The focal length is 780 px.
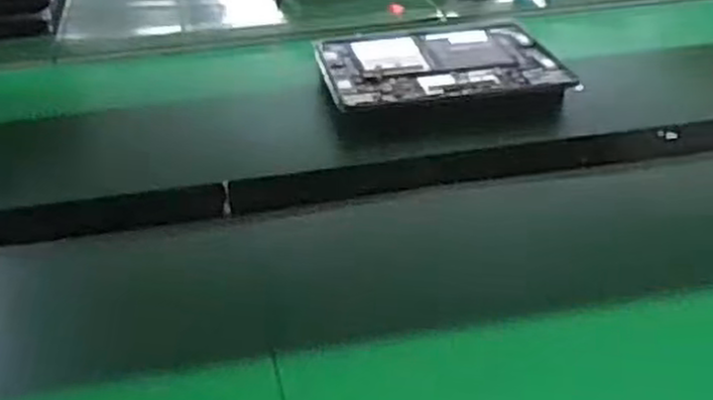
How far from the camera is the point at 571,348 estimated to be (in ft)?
2.037

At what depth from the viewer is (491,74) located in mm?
848

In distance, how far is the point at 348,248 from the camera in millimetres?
945

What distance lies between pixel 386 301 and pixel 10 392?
0.436 metres

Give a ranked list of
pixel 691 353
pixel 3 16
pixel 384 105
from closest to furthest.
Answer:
pixel 691 353, pixel 384 105, pixel 3 16

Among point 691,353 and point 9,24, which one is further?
point 9,24

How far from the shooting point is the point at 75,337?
0.781 m

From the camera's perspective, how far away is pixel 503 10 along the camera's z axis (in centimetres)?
108.8

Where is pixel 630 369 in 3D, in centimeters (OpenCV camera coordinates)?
(20.4, 12.5, 61.9)

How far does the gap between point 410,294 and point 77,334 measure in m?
0.399

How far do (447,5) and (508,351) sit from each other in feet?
1.972

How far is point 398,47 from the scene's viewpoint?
2.944ft

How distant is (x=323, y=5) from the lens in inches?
43.11

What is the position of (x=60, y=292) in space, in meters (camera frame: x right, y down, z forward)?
(-0.289, 0.090, 0.754)

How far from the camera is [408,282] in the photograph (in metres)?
0.978

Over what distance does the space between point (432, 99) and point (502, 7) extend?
337mm

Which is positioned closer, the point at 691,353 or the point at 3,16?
the point at 691,353

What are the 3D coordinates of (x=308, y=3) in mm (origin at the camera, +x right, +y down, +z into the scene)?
(-70, -282, 1100)

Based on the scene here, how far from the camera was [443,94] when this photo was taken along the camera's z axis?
819 millimetres

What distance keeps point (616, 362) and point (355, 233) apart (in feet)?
1.267

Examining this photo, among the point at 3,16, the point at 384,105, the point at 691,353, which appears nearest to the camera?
the point at 691,353

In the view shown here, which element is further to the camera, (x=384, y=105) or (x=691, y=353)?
(x=384, y=105)

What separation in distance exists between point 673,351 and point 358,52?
0.453m
